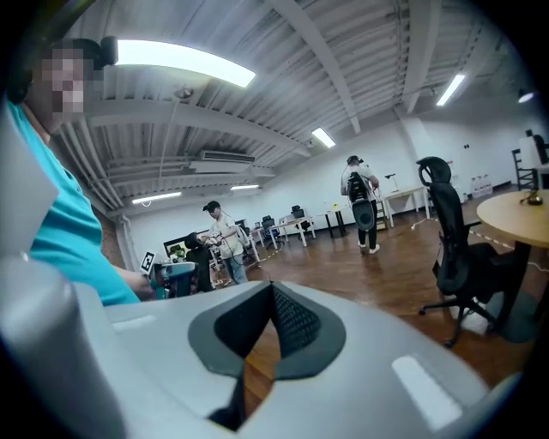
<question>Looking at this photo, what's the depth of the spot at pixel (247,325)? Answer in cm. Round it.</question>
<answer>Approx. 7 cm.</answer>
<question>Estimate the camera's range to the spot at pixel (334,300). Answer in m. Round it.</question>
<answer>Approx. 0.07 m.</answer>
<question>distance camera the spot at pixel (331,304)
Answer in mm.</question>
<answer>Approx. 68 mm.</answer>
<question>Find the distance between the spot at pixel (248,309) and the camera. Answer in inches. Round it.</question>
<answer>Approx. 3 in.</answer>
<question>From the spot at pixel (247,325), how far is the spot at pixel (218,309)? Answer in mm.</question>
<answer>Approx. 28 mm.</answer>
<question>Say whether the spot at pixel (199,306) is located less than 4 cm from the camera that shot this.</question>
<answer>Nope.</answer>
